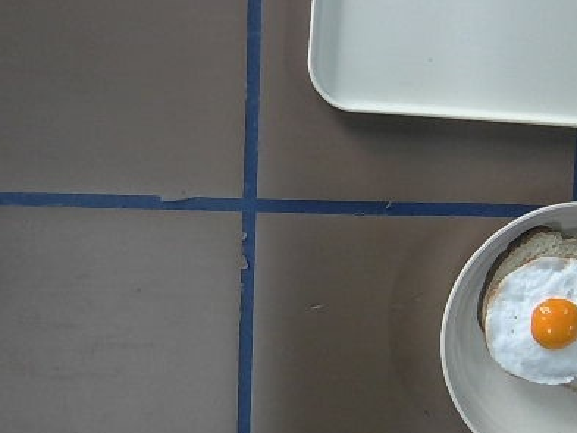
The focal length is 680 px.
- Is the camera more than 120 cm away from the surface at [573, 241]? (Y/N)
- N
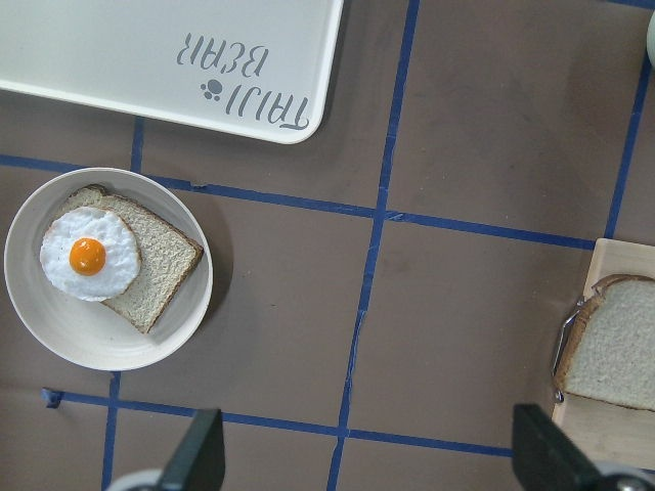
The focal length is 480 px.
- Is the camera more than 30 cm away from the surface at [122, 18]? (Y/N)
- Y
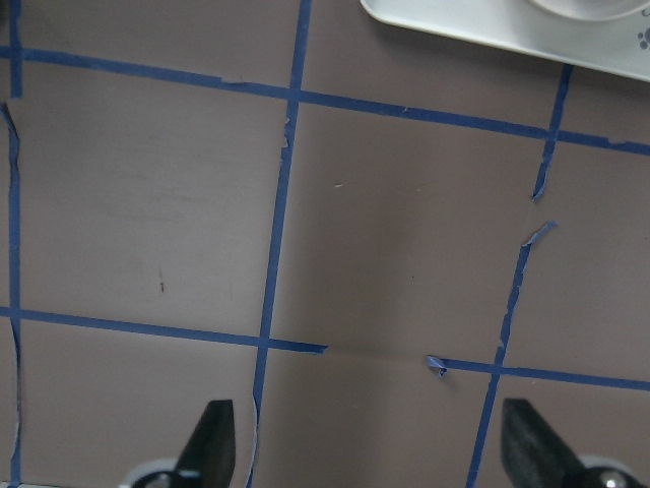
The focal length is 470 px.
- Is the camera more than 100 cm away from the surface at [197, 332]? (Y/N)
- N
